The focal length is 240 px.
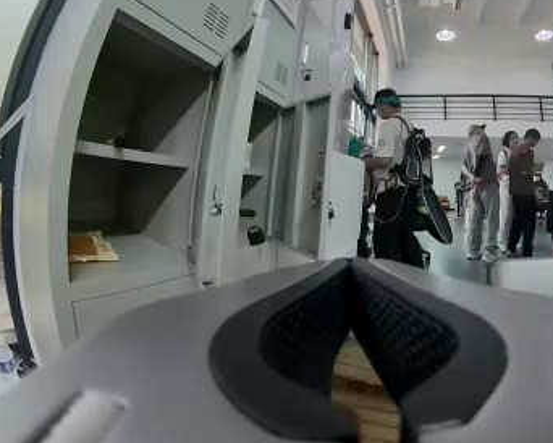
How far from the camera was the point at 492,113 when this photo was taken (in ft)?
12.781

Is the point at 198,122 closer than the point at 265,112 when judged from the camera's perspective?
Yes

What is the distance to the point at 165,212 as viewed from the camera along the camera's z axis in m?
0.609

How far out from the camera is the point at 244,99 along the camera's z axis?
0.291m

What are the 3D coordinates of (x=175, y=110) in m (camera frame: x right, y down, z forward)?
(-0.264, -0.255, 0.575)

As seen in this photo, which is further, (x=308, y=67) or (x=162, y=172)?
(x=308, y=67)

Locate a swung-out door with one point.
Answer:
[333,206]

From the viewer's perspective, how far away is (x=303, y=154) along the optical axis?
628 millimetres

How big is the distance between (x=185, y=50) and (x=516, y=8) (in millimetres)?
6052

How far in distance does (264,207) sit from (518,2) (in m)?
5.872

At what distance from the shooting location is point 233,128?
295 mm

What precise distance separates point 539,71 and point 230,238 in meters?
7.408

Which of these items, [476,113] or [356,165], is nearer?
[356,165]

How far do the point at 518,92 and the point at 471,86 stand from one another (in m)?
1.268

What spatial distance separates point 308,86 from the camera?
819mm

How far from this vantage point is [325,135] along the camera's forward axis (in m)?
0.552

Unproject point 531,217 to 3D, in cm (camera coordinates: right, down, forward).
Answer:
(259.1, 17.7, 172.3)

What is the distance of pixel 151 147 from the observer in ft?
2.100
